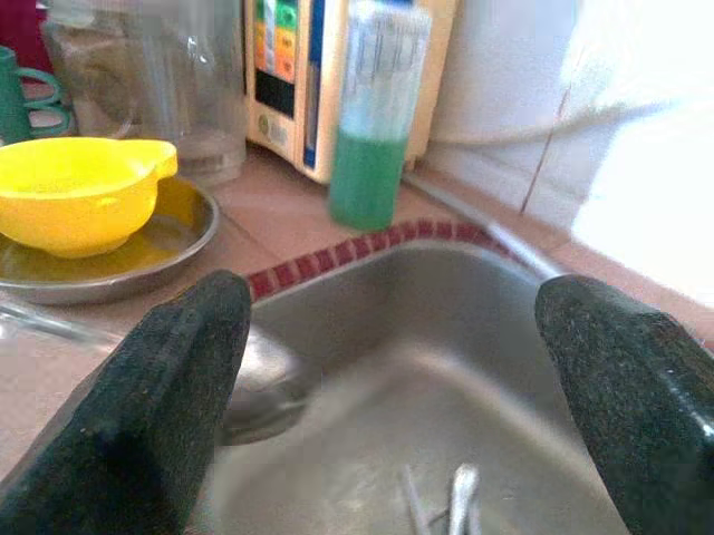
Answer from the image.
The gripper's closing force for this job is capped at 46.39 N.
Can you estimate how far the yellow cup at (77, 196) is from the spot at (169, 245) (cm)?
7.9

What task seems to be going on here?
Picking up utensils at a sink

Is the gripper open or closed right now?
The gripper is open.

As seen in the photo, which lies farther from the camera: the spot at (642, 186) or the spot at (97, 174)?
spot at (642, 186)

Which one is deeper in the image, the spot at (169, 245) or the yellow cup at (77, 196)?
spot at (169, 245)

How far back from the lens is the spot at (471, 389) (cm)?
43.3

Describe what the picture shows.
Two dark gripper fingers reach over a metal sink with utensils in it, beside a tiled counter holding a yellow bowl on a metal dish and a clear bottle of green liquid.

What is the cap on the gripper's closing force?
The closing force is capped at 46.39 N.

